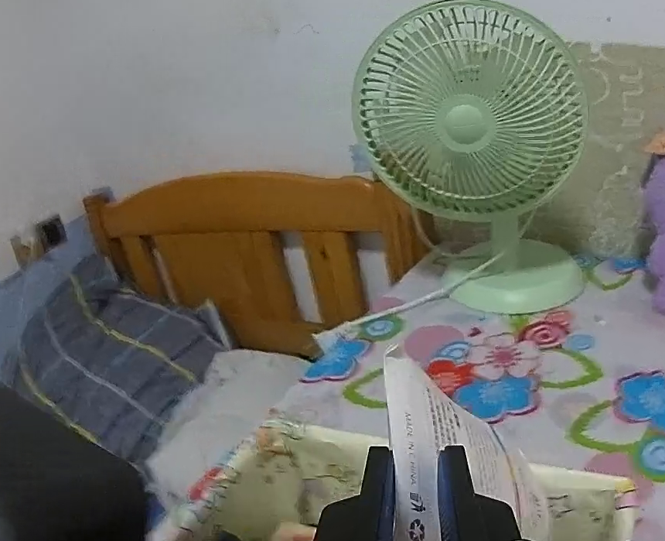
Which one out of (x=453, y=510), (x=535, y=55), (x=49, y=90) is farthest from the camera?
(x=49, y=90)

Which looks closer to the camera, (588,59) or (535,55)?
(535,55)

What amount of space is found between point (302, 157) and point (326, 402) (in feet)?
1.570

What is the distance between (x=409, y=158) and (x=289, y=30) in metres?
0.408

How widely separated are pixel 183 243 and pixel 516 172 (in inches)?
31.01

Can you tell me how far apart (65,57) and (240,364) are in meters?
1.004

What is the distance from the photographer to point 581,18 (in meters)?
0.463

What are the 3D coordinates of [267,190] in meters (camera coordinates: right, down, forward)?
(-0.114, -0.137, 0.808)

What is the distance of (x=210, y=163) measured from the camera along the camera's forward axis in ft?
2.973

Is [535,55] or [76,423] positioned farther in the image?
[76,423]

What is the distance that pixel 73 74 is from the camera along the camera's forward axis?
105.5 cm

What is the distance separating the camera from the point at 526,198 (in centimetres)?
41.7

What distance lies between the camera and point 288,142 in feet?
2.570

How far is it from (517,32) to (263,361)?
516mm

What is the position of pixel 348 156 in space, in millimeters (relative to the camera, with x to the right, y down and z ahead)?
(21, -178, 732)

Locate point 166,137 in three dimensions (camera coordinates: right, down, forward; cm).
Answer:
(-35.6, -28.7, 94.6)

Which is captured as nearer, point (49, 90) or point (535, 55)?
point (535, 55)

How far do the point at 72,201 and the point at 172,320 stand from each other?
1.934 feet

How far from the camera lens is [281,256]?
2.903 ft

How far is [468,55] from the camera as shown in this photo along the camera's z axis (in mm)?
365

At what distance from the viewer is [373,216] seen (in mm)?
707

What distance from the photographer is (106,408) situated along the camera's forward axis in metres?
0.796

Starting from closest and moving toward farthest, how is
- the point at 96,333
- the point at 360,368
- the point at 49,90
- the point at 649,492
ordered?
the point at 649,492 → the point at 360,368 → the point at 96,333 → the point at 49,90
